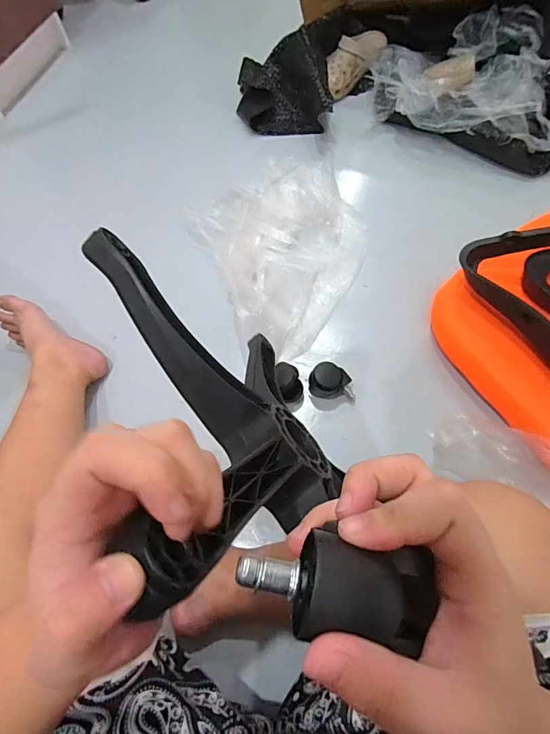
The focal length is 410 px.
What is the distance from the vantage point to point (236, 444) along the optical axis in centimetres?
37.4

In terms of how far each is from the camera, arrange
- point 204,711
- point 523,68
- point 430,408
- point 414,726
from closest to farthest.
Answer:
1. point 414,726
2. point 204,711
3. point 430,408
4. point 523,68

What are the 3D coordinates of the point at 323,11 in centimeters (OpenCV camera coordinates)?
(12.1, -88.0, 101.3)

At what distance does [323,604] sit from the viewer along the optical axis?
130mm

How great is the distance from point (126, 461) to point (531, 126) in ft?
3.493

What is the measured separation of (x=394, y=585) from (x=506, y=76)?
1.069 meters

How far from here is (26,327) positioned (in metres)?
0.674

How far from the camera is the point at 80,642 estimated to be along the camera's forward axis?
129 millimetres

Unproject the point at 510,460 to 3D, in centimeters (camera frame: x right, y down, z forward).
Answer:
(33.4, 13.3, 57.3)

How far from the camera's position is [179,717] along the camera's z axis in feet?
1.229

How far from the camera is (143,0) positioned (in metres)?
1.390

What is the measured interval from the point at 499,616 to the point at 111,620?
0.127 metres

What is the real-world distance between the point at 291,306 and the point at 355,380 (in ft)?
0.555

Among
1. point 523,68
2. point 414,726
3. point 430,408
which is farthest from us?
point 523,68

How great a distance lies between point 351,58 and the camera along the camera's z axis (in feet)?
3.290

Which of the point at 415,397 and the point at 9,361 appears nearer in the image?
the point at 415,397

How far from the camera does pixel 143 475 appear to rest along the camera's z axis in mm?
134

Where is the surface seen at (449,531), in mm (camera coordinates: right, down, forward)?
(59, 56, 137)

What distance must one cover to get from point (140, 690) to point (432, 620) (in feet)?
1.214

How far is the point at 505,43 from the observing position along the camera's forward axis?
0.918 m

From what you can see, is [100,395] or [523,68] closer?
[100,395]

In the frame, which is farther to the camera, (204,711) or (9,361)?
(9,361)

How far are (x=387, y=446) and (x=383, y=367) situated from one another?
13.1 centimetres
